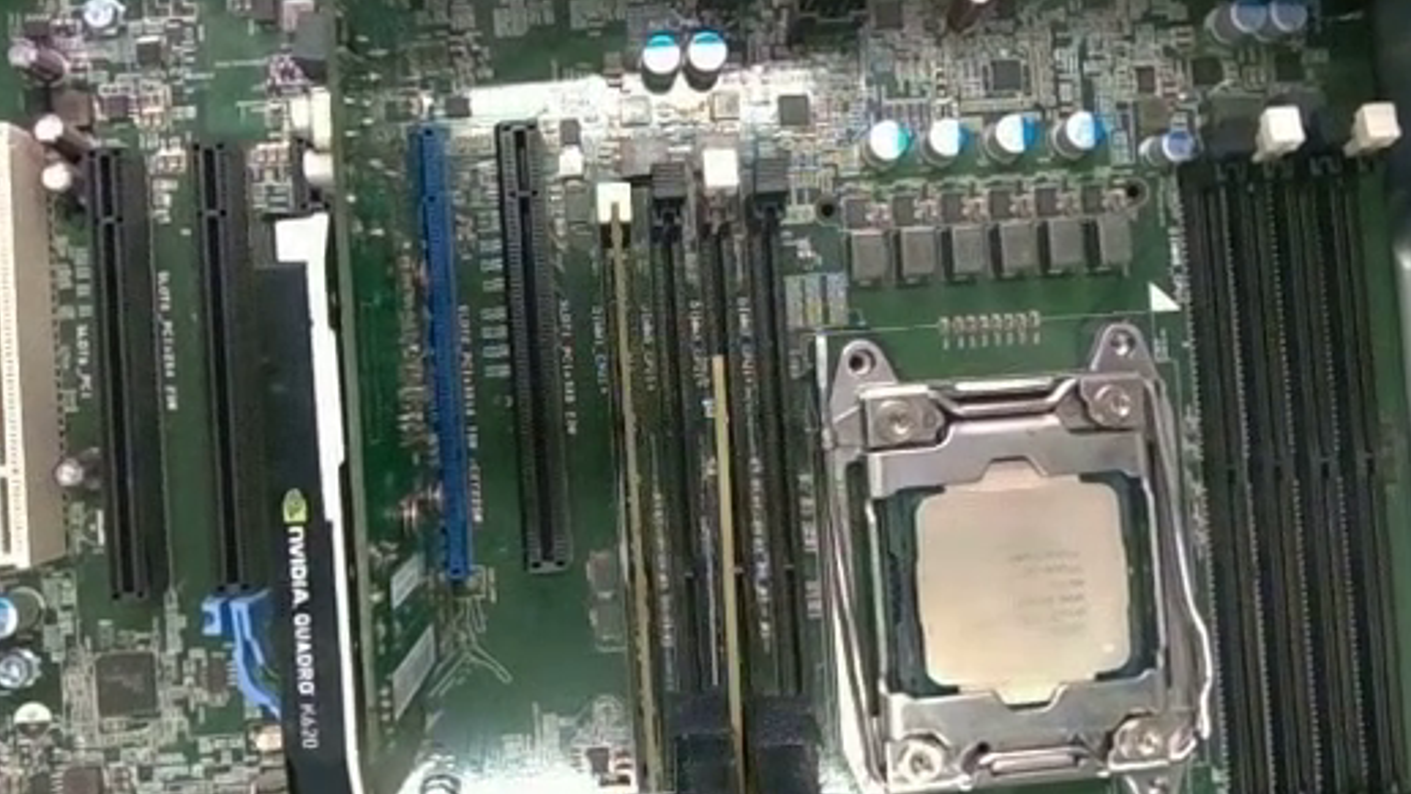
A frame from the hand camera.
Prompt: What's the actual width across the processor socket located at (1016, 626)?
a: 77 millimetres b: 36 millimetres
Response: a

